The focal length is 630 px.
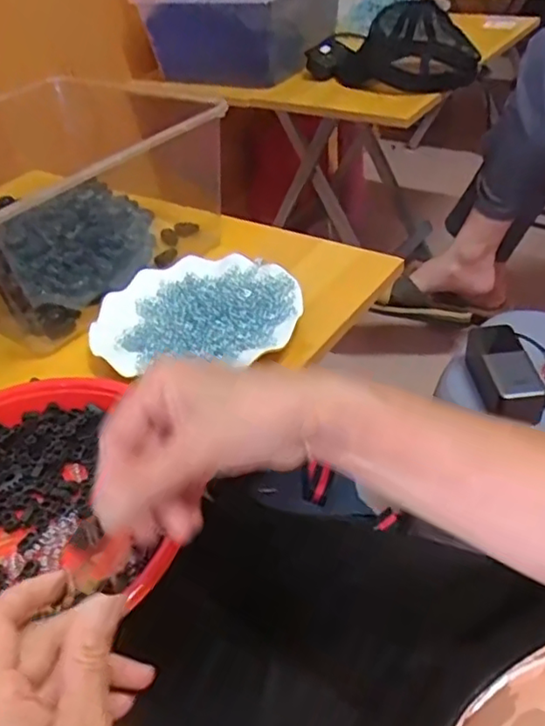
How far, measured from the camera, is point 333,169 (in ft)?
5.56

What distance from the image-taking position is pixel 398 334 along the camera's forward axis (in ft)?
4.34

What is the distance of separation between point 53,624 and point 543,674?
235 mm

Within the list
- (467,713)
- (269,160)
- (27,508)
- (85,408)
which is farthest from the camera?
(269,160)

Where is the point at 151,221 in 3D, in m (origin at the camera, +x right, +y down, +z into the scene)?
(-0.141, -0.165, 0.736)

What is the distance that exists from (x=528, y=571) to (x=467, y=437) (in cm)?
8.7

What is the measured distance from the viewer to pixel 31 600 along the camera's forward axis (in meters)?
0.30

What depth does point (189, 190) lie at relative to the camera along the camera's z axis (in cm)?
80.8

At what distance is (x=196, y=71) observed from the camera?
1163mm

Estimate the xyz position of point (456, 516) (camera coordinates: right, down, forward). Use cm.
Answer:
(9.6, 8.0, 32.7)

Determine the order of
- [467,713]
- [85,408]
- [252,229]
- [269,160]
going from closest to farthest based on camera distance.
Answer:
[467,713]
[85,408]
[252,229]
[269,160]

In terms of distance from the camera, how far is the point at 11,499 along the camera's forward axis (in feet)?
1.43

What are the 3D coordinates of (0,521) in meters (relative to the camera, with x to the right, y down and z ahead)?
(-0.186, 0.109, 0.426)

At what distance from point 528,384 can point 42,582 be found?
1.882 feet

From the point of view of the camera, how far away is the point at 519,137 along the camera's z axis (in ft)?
3.60

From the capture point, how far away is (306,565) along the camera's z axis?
508 millimetres

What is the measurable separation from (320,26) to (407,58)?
176 millimetres

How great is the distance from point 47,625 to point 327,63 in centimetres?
107.9

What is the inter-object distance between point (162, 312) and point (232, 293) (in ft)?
0.22

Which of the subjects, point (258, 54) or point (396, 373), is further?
point (396, 373)

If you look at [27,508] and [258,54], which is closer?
[27,508]

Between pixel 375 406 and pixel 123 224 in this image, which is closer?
pixel 375 406

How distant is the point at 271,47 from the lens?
1060mm
